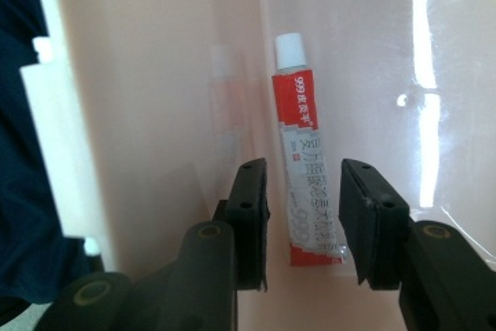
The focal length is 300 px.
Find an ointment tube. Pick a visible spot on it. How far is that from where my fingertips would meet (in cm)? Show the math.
Where the fingertips would meet: at (301, 182), depth ≈ 11.2 cm
Ointment tube: at (303, 148), depth ≈ 15.4 cm
Ahead = object depth - fingertip depth = 15.4 - 11.2 = 4.2 cm
Right of the fingertips ≈ 0.5 cm
Down from the fingertips ≈ -1.5 cm
Straight-line distance = √(ahead² + right² + down²) = √(4.2² + 0.5² + (-1.5)²) = 4.5 cm
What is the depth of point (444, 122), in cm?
15.5
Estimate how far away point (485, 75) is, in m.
0.15
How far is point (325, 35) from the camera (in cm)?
15.9
